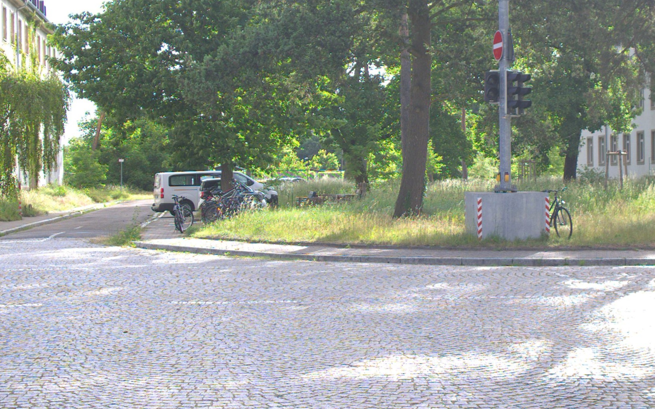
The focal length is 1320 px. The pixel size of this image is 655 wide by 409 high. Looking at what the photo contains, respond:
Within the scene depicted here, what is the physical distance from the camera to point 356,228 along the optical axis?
30.8m

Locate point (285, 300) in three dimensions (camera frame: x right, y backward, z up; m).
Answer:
(-0.51, -16.09, -1.17)

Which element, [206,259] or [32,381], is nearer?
[32,381]

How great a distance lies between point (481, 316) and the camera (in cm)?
1436

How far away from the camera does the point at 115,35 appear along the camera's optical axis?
45.1 meters

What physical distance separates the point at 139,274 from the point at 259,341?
8341mm

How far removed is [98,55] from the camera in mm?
44423

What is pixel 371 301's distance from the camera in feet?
52.1

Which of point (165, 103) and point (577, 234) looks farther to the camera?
point (165, 103)

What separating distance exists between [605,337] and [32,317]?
6.16 meters

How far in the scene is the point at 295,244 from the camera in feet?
92.5

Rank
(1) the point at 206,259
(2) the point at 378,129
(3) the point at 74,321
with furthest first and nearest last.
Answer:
(2) the point at 378,129 → (1) the point at 206,259 → (3) the point at 74,321

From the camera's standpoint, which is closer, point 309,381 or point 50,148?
point 309,381

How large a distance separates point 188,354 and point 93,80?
1397 inches

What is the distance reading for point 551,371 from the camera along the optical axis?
10313 mm

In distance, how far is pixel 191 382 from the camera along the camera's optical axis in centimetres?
969

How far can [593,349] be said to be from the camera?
11.7 meters

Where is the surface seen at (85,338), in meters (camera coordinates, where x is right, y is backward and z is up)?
(-2.28, -12.45, -1.25)

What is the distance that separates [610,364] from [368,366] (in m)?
1.97

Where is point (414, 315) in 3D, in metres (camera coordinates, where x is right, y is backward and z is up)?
(0.95, -14.33, -1.20)

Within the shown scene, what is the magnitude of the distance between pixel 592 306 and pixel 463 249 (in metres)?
10.3

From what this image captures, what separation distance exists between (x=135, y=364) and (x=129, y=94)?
34095mm

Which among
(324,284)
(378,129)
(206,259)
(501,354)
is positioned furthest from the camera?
(378,129)
